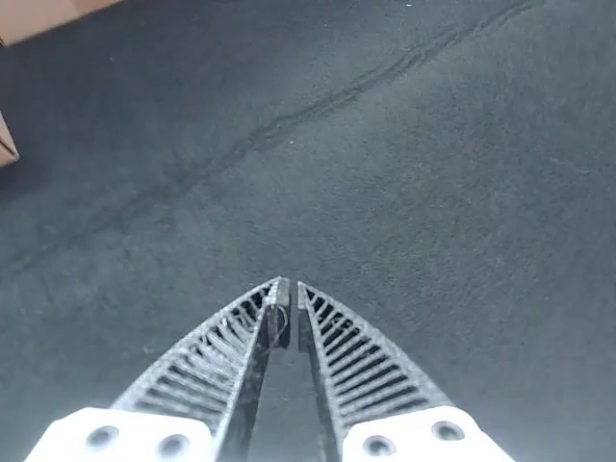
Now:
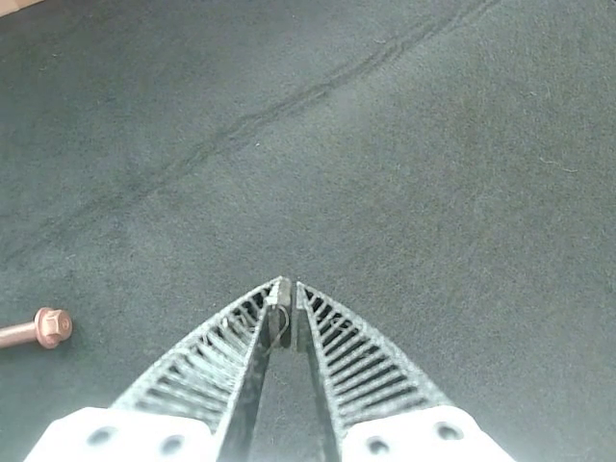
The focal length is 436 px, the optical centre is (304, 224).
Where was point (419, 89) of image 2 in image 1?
[441, 93]
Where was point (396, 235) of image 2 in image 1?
[416, 227]
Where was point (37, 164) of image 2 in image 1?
[96, 156]
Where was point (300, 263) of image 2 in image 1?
[329, 249]
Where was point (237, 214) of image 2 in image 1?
[272, 204]
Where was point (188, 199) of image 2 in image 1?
[228, 190]
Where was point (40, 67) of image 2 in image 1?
[98, 70]
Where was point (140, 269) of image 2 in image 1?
[186, 250]
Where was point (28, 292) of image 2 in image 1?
[90, 267]
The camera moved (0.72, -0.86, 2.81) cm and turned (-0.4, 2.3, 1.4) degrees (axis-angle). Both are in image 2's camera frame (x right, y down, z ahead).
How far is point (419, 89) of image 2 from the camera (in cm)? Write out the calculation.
In image 1: (441, 93)
Lens distortion: small
With the camera's turn undone = (441, 93) rotated by (0.4, -2.3, -1.4) degrees = (419, 88)
Parallax in y = 88 − 89 = -1 px, too small to triangulate
Depth by eye ≈ 32.2 cm
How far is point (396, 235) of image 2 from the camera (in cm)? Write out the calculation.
In image 1: (416, 227)
Lens distortion: small
With the camera's turn undone = (416, 227) rotated by (0.4, -2.3, -1.4) degrees = (398, 221)
Parallax in y = 221 − 235 = -14 px
Pixels from centre = 221 − 224 = -3 px
Depth = (focal length × move down − pixels from centre × move ahead) / parallax = (436 × (-0.86) − (-3) × 2.81) / (-14) = (-374.96 − (-8.43)) / (-14) = -366.53 / (-14) = 26.2 cm
